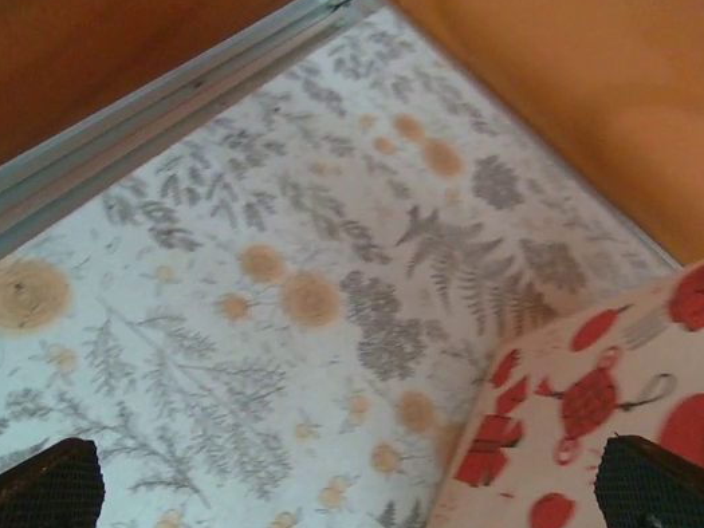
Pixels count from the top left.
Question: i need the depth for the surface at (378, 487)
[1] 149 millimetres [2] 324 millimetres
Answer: 2

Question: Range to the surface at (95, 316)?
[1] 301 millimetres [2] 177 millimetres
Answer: 1

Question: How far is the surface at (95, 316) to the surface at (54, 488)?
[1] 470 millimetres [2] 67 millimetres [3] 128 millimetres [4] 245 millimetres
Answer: 4

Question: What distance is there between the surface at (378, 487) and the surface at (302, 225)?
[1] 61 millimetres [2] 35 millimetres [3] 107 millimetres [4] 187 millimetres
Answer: 4

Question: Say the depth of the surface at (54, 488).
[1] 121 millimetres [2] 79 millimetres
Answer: 2

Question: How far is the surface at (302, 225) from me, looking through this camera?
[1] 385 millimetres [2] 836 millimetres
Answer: 1

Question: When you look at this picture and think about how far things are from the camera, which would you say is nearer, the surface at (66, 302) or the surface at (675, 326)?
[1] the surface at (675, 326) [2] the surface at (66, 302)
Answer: 1

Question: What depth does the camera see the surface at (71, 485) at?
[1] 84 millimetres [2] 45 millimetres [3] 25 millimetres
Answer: 1

